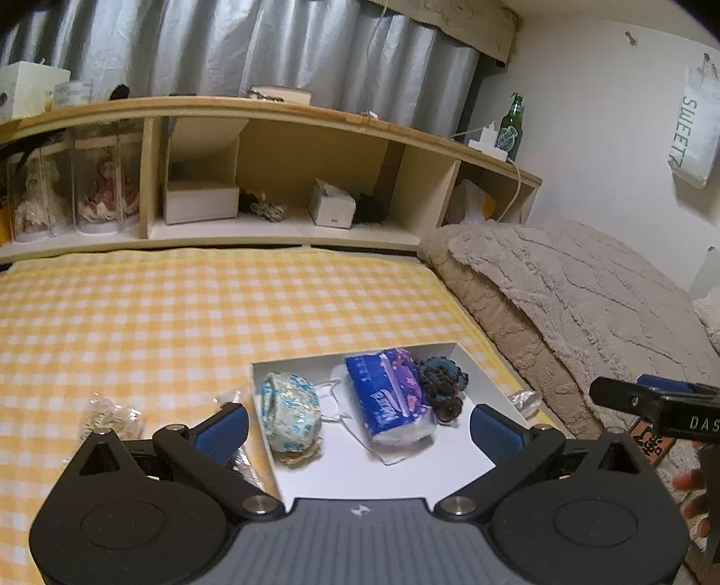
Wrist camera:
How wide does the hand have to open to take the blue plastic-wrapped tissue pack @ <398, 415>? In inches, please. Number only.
3.0
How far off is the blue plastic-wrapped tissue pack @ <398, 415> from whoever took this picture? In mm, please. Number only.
362
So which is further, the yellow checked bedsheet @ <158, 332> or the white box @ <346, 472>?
yellow checked bedsheet
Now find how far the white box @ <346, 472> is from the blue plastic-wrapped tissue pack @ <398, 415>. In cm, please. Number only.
8.7
